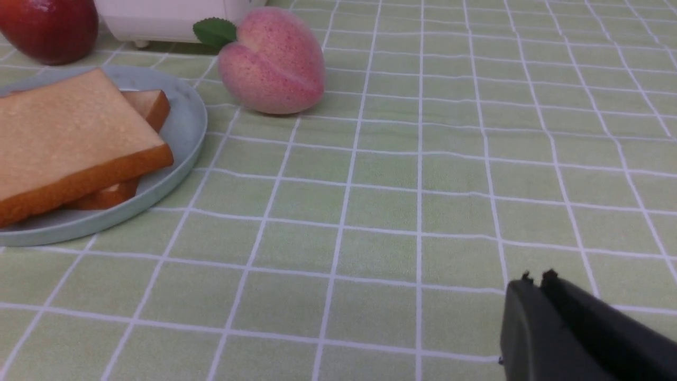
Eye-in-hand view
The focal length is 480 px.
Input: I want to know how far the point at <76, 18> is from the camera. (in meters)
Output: Around 0.404 metres.
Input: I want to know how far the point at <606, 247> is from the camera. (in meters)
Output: Around 0.280 metres.
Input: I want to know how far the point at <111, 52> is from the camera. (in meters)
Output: Around 0.454 metres.
